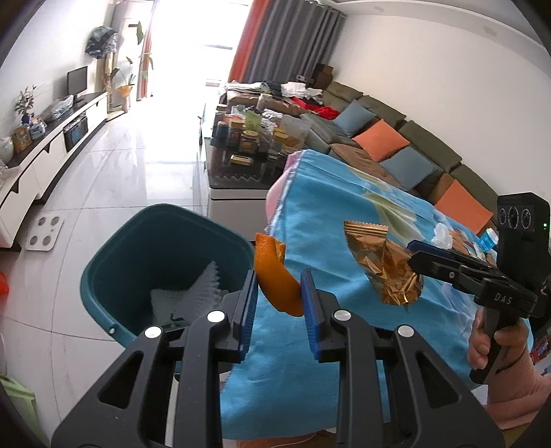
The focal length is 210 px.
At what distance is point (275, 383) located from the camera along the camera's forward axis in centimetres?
12.6

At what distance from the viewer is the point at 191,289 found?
31.2 cm

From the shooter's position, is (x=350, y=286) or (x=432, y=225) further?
(x=432, y=225)

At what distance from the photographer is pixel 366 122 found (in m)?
1.969

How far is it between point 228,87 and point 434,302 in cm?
285.9

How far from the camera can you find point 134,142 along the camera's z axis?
1634 millimetres

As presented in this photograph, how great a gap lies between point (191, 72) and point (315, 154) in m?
3.828

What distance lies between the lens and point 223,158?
0.974 meters

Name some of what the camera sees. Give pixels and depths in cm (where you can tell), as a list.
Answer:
- blue-capped bottle [487, 240]
- curled orange peel [274, 276]: 12.1 cm
- teal bin [103, 276]: 19.3 cm
- scale [45, 233]

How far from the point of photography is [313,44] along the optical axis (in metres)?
2.662

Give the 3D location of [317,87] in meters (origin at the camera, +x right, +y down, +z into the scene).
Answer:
(0.703, -2.253, 2.962)

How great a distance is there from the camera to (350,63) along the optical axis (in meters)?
2.498

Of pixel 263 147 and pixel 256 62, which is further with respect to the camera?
pixel 256 62

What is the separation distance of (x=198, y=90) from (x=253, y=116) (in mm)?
2967

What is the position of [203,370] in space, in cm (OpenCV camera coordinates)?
(-2.4, 5.0, 5.4)

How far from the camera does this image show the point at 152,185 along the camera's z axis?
1.308m

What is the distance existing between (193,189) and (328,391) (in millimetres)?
1476
